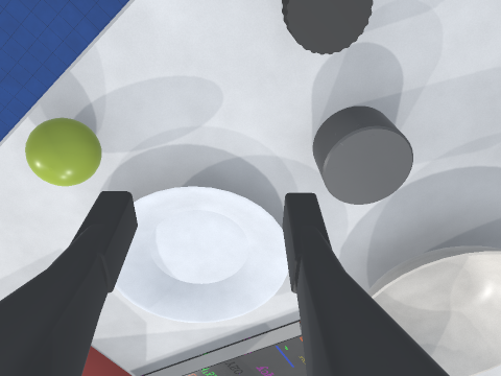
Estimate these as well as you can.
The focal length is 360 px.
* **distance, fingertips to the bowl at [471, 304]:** 34.7 centimetres
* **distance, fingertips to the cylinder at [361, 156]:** 13.7 centimetres
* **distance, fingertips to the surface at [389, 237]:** 23.6 centimetres
